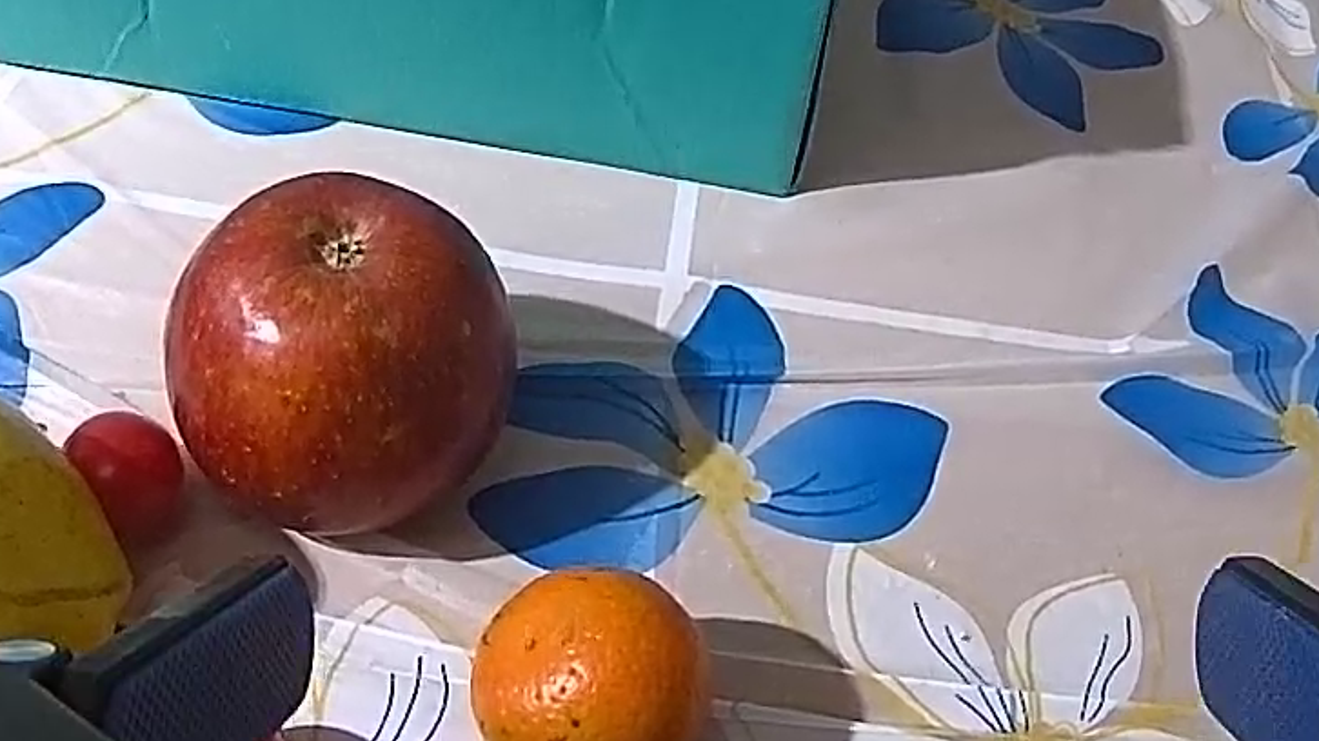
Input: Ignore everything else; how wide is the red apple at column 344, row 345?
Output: ~6.8 cm
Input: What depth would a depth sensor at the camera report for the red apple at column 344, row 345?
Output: ~23.3 cm
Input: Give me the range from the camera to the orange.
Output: ~20.9 cm
